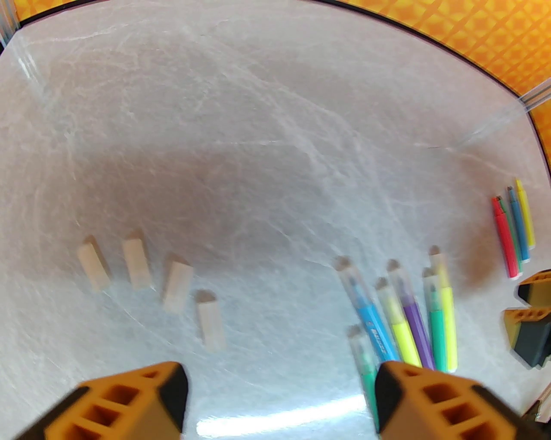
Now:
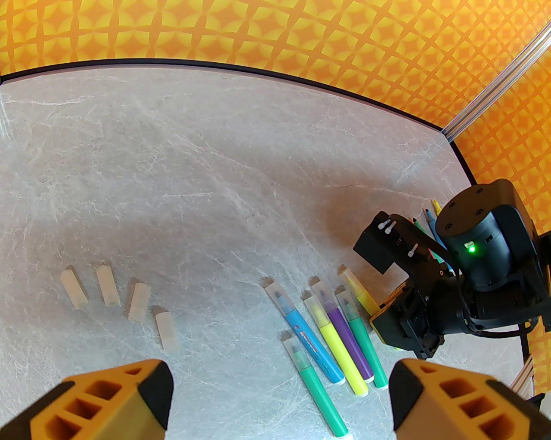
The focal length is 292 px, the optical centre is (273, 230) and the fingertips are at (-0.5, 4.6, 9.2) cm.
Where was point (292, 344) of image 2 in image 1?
[360, 342]
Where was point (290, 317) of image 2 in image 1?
[364, 310]
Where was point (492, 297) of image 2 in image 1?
out of view
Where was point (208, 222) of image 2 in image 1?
[273, 180]
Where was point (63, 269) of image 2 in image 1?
[81, 241]
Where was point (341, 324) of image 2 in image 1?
[416, 323]
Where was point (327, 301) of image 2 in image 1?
[405, 293]
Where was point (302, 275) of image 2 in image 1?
[382, 256]
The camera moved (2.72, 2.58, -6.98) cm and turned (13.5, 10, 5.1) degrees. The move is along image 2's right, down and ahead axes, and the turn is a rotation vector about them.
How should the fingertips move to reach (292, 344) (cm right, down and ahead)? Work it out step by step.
Match in image 1: (360, 342)
Lens distortion: small
Corrected for the turn = (360, 342) rotated by (-13.5, -10, -5.1) degrees = (327, 416)
Shift in y = 416 - 344 = 72 px
Pixels from centre = 416 - 230 = 186 px
Depth = (focal length × move down - pixels from centre × move ahead) / shift = (292 × 2.58 - 186 × (-6.98)) / 72 = (753.36 - (-1298.28)) / 72 = 2051.64 / 72 = 28.5 cm
Right of the camera ≈ 1.9 cm
Down from the camera ≈ 11.8 cm
From the fingertips = (right, down, depth) - fingertips = (1.9, 11.8, 28.5) - (-0.5, 4.6, 9.2) = (2.4, 7.2, 19.3) cm
Between the fingers? no
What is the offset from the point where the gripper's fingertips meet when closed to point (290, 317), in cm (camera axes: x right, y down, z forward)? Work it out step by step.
Match in image 1: (364, 310)
Lens distortion: small
Corrected for the turn = (364, 310) rotated by (-13.5, -10, -5.1) degrees = (326, 378)
Shift in y = 378 - 317 = 61 px
Pixels from centre = 378 - 230 = 148 px
Depth = (focal length × move down - pixels from centre × move ahead) / shift = (292 × 2.58 - 148 × (-6.98)) / 61 = (753.36 - (-1033.04)) / 61 = 1786.4 / 61 = 29.3 cm
Right of the camera ≈ 1.8 cm
Down from the camera ≈ 9.0 cm
From the fingertips = (right, down, depth) - fingertips = (1.8, 9.0, 29.3) - (-0.5, 4.6, 9.2) = (2.3, 4.4, 20.1) cm
Between the fingers? no
